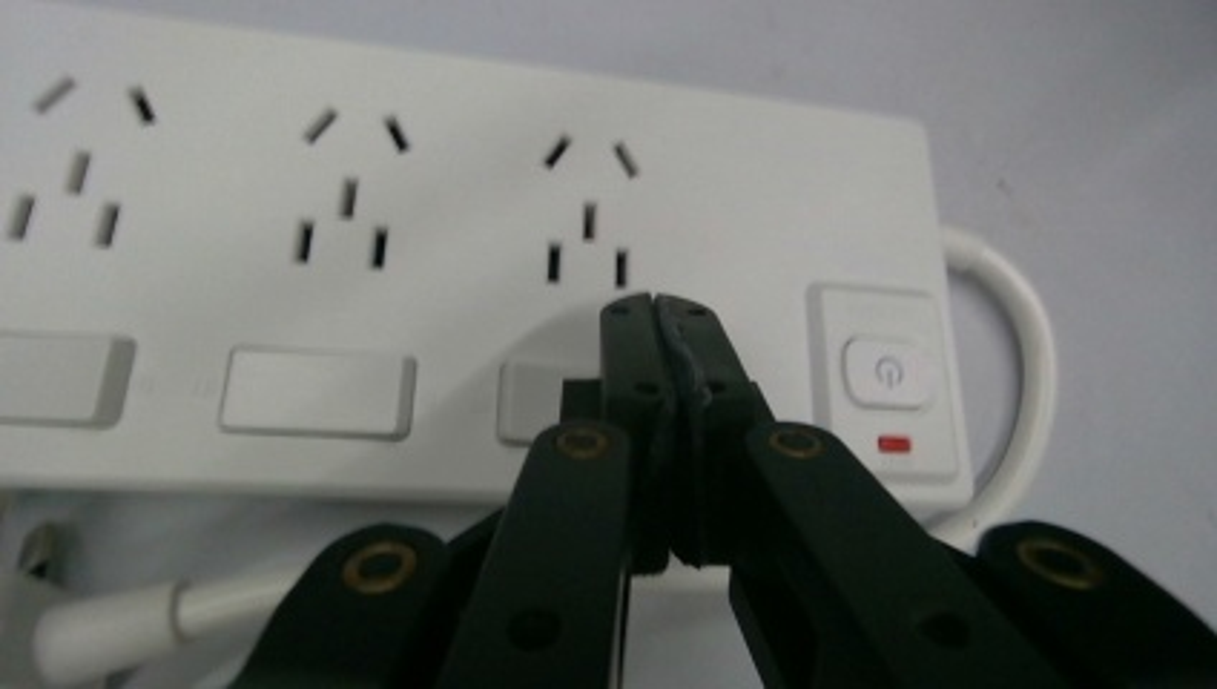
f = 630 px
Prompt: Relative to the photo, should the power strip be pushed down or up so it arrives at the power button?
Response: Down.

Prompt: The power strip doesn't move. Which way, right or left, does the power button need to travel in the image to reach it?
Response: Left.

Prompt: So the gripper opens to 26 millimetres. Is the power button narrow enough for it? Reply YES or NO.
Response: YES.

